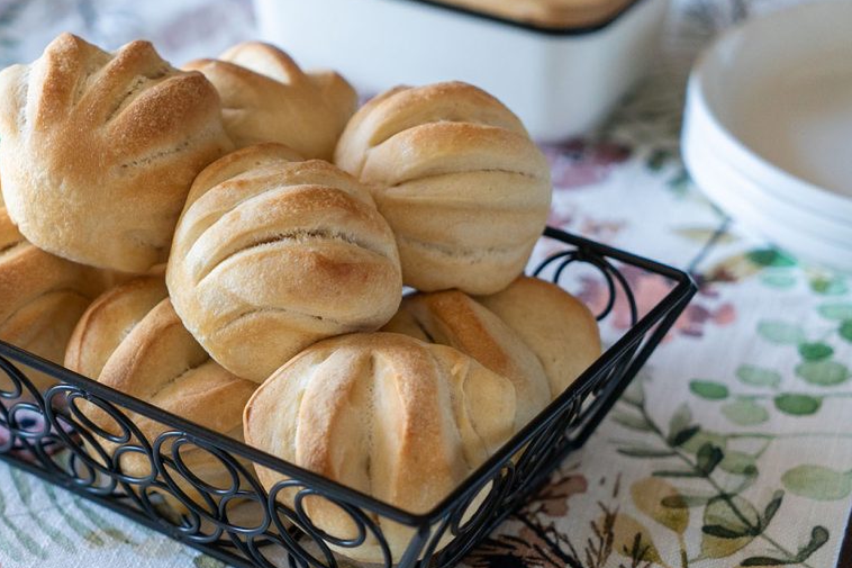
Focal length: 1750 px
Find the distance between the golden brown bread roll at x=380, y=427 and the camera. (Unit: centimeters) About 51.9 cm.
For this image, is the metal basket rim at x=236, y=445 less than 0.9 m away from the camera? Yep
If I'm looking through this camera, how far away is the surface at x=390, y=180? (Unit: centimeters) 57.1 cm, roughly.
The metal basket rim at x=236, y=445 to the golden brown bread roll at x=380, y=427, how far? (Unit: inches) Estimated: 1.7 in.
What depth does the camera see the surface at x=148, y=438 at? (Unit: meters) It's roughly 0.558 m from the lens.
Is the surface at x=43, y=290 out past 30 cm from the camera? Yep
